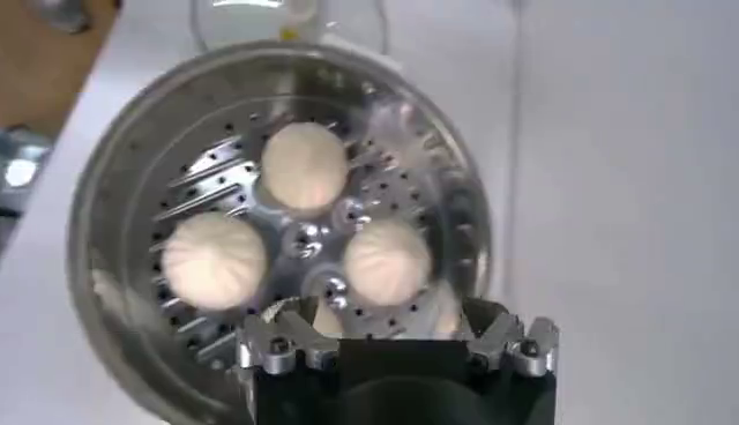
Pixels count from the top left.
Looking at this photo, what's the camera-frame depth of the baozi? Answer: 325 millimetres
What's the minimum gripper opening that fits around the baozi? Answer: 76 millimetres
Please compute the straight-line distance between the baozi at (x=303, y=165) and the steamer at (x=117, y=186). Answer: 138 millimetres
